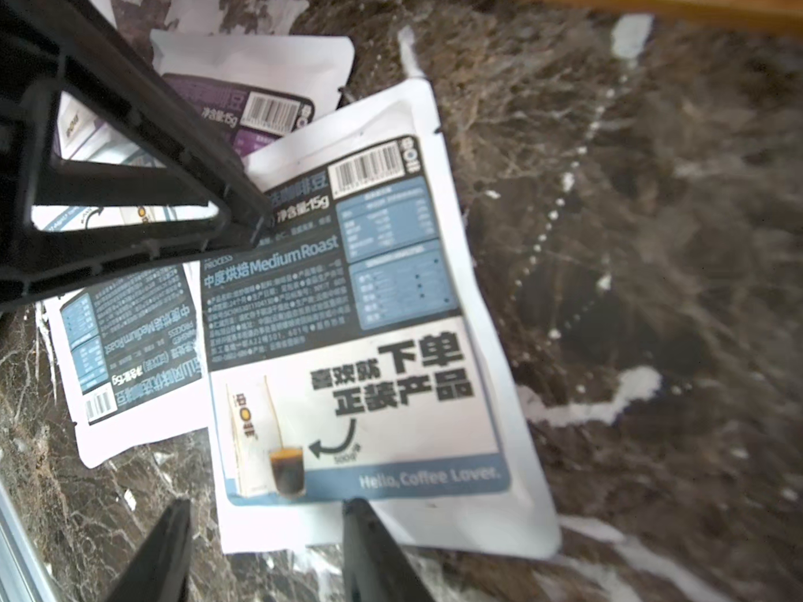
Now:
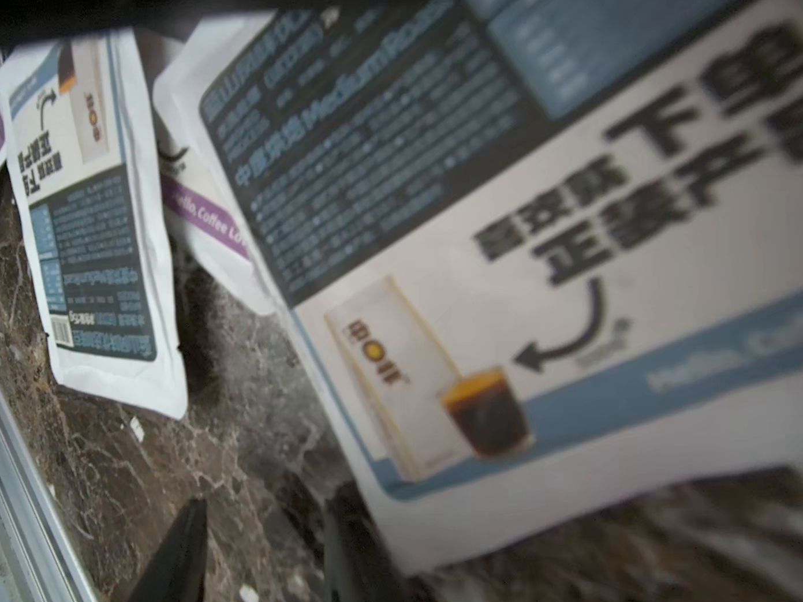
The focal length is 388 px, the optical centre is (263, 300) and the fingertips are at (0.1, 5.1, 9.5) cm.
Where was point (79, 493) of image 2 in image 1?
[76, 566]
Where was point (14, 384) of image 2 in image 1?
[16, 474]
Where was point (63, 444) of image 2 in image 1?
[62, 523]
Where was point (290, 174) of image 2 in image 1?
[234, 294]
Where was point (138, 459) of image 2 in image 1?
[131, 526]
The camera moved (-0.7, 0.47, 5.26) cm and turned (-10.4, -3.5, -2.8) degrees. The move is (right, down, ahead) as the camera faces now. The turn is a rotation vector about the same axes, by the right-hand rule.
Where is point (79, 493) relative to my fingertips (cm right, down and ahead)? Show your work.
Same point in image 1: (76, 566)
Lens distortion: small, but non-square pixels can throw off triangulation
Depth: about 17.3 cm
Right of the camera: about -8.2 cm
Down from the camera: about 8.0 cm
Offset = (right, down, depth) - fingertips = (-8.2, 8.0, 17.3) - (0.1, 5.1, 9.5) = (-8.3, 2.9, 7.8) cm
Would the fingertips close on that exact spot? no
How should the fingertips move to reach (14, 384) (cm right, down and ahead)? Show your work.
Same point in image 1: (16, 474)
Lens distortion: small
With the camera's turn undone = (16, 474) rotated by (10.4, 3.5, 2.8) degrees = (55, 380)
Disparity in x = 55 - 14 = 41 px
Pixels from centre = 55 - 263 = -208 px
Depth = (focal length * move right - pixels from centre * move ahead) / disparity = (388 * (-0.7) - (-208) * 5.26) / 41 = (-271.6 - (-1094.08)) / 41 = 822.48 / 41 = 20.1 cm
Right of the camera: about -13.0 cm
Down from the camera: about 4.1 cm
Offset = (right, down, depth) - fingertips = (-13.0, 4.1, 20.1) - (0.1, 5.1, 9.5) = (-13.1, -1.0, 10.6) cm
Would the fingertips close on that exact spot? no
